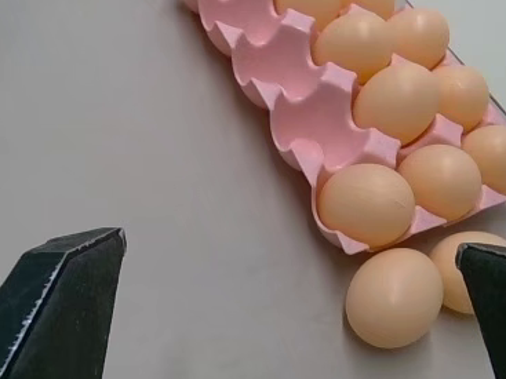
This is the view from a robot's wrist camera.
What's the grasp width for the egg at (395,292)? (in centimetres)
About 3.6 centimetres.
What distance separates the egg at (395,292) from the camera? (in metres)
About 0.219 metres.
